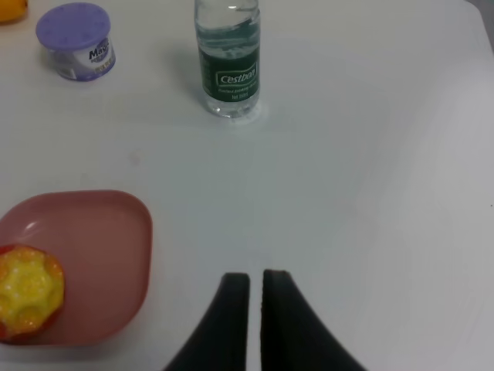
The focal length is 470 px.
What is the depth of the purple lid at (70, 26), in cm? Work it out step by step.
Physical size ≈ 7.1 cm
Endpoints: (36, 26), (109, 26)
Apparent size = 109 - 36 = 73 px
Distance from the camera = focal length · physical size / apparent size = 470 · 7.1 / 73 = 45.7 cm
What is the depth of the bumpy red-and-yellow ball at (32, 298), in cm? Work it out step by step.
Physical size ≈ 6.0 cm
Endpoints: (32, 247), (32, 335)
Apparent size = 335 - 247 = 88 px
Distance from the camera = focal length · physical size / apparent size = 470 · 6.0 / 88 = 32.0 cm
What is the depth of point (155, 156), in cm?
45.0
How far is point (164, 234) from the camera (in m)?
0.397
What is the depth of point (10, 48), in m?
0.542
